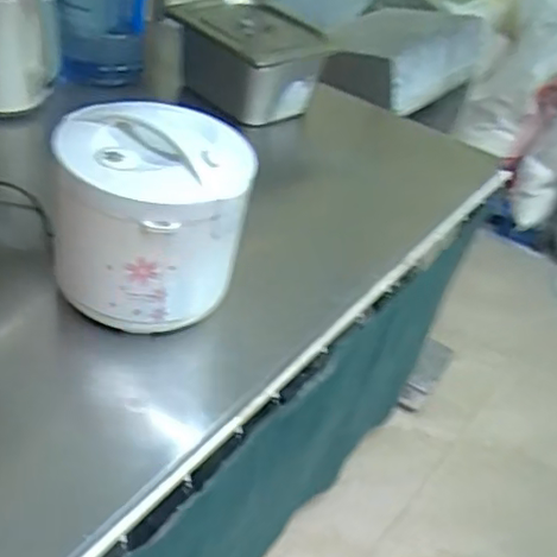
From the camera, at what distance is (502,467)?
197.3 centimetres

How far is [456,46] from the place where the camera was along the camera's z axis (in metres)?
2.089

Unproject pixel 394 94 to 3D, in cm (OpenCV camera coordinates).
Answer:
(27.9, -45.3, 190.8)

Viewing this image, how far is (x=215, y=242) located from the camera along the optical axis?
899mm

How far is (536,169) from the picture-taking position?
8.964 feet

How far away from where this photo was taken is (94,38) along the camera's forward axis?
161.3 centimetres

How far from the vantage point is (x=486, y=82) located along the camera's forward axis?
2793mm

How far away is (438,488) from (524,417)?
454 millimetres

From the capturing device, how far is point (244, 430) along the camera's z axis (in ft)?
2.989

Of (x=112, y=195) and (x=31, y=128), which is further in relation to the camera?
(x=31, y=128)

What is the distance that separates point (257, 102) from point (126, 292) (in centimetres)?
86.5

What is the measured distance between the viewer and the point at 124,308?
35.94 inches

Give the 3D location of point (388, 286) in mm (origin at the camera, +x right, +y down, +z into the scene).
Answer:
(181, 22, 1226)

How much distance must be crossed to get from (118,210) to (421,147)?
1.031 meters

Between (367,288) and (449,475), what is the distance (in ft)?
3.129

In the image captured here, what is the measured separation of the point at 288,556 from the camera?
157.9 centimetres

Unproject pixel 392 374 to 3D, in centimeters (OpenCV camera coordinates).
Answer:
(25.0, 22.6, 159.4)

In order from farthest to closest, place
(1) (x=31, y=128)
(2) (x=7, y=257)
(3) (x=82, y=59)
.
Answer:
(3) (x=82, y=59), (1) (x=31, y=128), (2) (x=7, y=257)

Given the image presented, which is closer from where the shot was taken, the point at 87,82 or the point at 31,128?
the point at 31,128

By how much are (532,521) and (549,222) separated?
4.313 ft

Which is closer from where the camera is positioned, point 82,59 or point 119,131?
point 119,131

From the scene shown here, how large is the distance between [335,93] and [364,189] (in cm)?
32.1

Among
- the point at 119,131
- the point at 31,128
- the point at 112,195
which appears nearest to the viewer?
the point at 112,195
